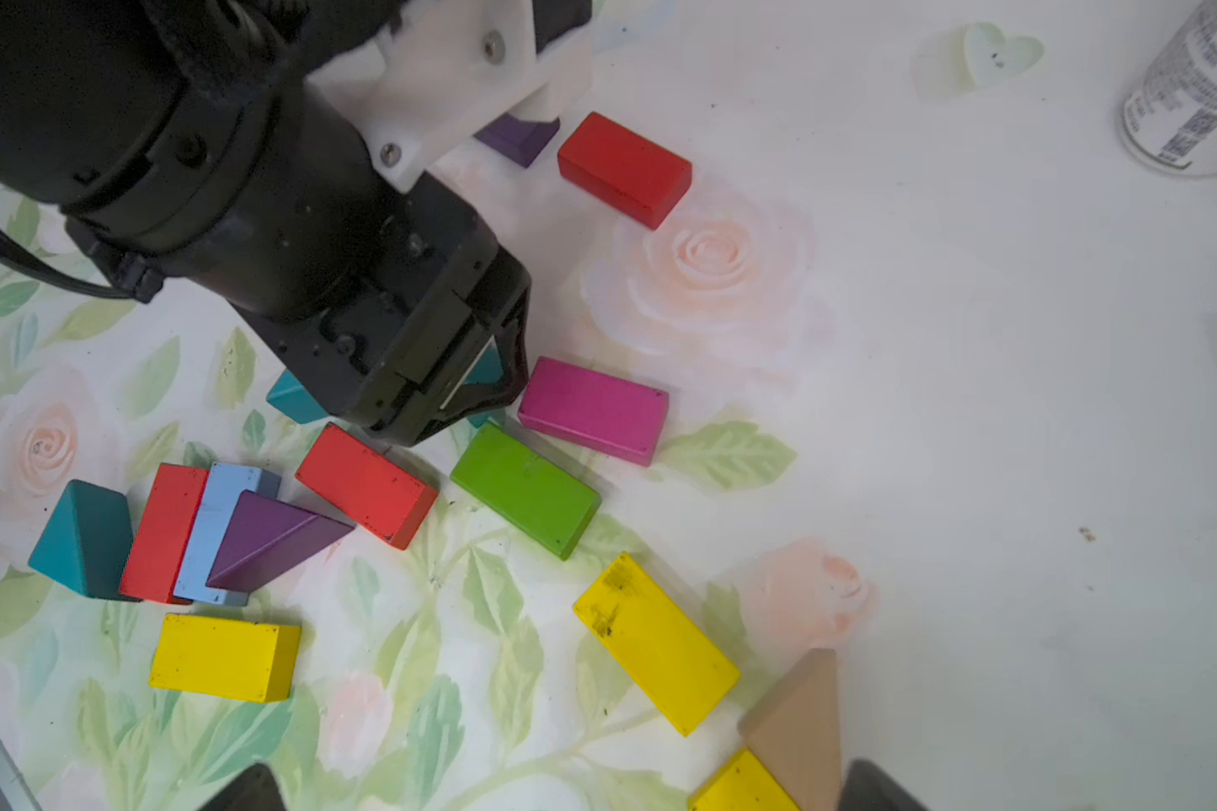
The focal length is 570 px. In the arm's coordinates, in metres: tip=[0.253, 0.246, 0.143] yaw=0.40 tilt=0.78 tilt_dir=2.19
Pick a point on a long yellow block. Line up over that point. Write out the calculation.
Long yellow block: pixel (657, 640)
Spot straight below the gripper: (631, 707)
Gap right in the image: about 0.012 m
Gap up in the image: about 0.023 m
Image right, in the arm's axes = (cos(yaw), sin(yaw)) = (cos(0.40), sin(0.40)) = (0.921, 0.389)
Image up, in the arm's axes = (-sin(yaw), cos(yaw)) = (-0.389, 0.921)
Move = gap right * image right + gap up * image up = 0.012 * (0.921, 0.389) + 0.023 * (-0.389, 0.921) = (0.002, 0.026) m
Goal = tip + move = (0.253, 0.246) + (0.002, 0.026) = (0.255, 0.272) m
Length of the move = sqrt(0.002^2 + 0.026^2) = 0.026 m
Lined up before moving (within 0.02 m)? 0.026 >= 0.02, so no
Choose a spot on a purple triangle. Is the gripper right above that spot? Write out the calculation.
Purple triangle: pixel (271, 539)
Spot straight below the gripper: (631, 707)
Gap right in the image: about -0.145 m
Gap up in the image: about 0.059 m
Image right, in the arm's axes = (cos(yaw), sin(yaw)) = (cos(0.40), sin(0.40)) = (0.921, 0.389)
Image up, in the arm's axes = (-sin(yaw), cos(yaw)) = (-0.389, 0.921)
Move = gap right * image right + gap up * image up = -0.145 * (0.921, 0.389) + 0.059 * (-0.389, 0.921) = (-0.156, -0.002) m
Goal = tip + move = (0.253, 0.246) + (-0.156, -0.002) = (0.097, 0.244) m
Length of the move = sqrt((-0.156)^2 + (-0.002)^2) = 0.156 m
Lined up (within 0.02 m)? 0.156 >= 0.02, so no
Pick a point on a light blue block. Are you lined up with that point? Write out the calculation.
Light blue block: pixel (219, 530)
Spot straight below the gripper: (631, 707)
Gap right in the image: about -0.183 m
Gap up in the image: about 0.066 m
Image right, in the arm's axes = (cos(yaw), sin(yaw)) = (cos(0.40), sin(0.40)) = (0.921, 0.389)
Image up, in the arm's axes = (-sin(yaw), cos(yaw)) = (-0.389, 0.921)
Move = gap right * image right + gap up * image up = -0.183 * (0.921, 0.389) + 0.066 * (-0.389, 0.921) = (-0.194, -0.010) m
Goal = tip + move = (0.253, 0.246) + (-0.194, -0.010) = (0.059, 0.236) m
Length of the move = sqrt((-0.194)^2 + (-0.010)^2) = 0.194 m
Lined up (within 0.02 m)? 0.194 >= 0.02, so no
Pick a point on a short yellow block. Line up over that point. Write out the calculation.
Short yellow block: pixel (223, 658)
Spot straight below the gripper: (631, 707)
Gap right in the image: about -0.172 m
Gap up in the image: about 0.015 m
Image right, in the arm's axes = (cos(yaw), sin(yaw)) = (cos(0.40), sin(0.40)) = (0.921, 0.389)
Image up, in the arm's axes = (-sin(yaw), cos(yaw)) = (-0.389, 0.921)
Move = gap right * image right + gap up * image up = -0.172 * (0.921, 0.389) + 0.015 * (-0.389, 0.921) = (-0.164, -0.053) m
Goal = tip + move = (0.253, 0.246) + (-0.164, -0.053) = (0.089, 0.193) m
Length of the move = sqrt((-0.164)^2 + (-0.053)^2) = 0.172 m
Lined up before moving (within 0.02 m)? 0.172 >= 0.02, so no
